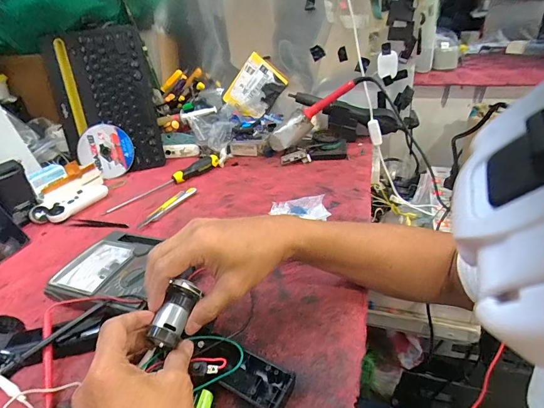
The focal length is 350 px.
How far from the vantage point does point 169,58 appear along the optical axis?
91.5 cm

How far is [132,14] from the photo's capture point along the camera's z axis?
2.781 feet

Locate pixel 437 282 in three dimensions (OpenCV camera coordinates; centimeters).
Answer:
(17.9, 8.5, 38.2)

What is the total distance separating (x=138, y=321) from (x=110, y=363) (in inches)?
1.96

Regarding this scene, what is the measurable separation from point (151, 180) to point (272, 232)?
1.608ft

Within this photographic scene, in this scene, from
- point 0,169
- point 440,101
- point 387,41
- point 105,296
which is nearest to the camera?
point 105,296

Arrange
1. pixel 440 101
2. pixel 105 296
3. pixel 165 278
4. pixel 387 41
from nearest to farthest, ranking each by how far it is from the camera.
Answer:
pixel 165 278 < pixel 105 296 < pixel 387 41 < pixel 440 101

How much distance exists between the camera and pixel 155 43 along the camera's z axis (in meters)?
0.88

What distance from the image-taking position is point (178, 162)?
80.6 cm

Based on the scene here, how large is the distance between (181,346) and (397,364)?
26.18 inches

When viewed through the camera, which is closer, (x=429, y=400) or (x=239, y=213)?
(x=239, y=213)

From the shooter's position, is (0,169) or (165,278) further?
(0,169)

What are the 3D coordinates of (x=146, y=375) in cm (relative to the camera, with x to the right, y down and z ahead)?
(-8.9, 12.2, 25.0)

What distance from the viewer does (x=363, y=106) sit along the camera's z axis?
2.563 ft

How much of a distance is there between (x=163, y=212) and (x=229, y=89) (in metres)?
0.39

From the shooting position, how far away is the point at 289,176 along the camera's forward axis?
2.247 ft

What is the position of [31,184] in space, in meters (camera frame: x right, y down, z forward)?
(-0.430, -0.035, 0.630)

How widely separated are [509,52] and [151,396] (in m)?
1.15

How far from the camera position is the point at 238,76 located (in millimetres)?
833

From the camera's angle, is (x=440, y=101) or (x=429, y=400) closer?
(x=429, y=400)

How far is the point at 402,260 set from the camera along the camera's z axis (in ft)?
1.22

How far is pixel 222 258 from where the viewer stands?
29.7cm

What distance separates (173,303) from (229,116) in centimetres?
60.3
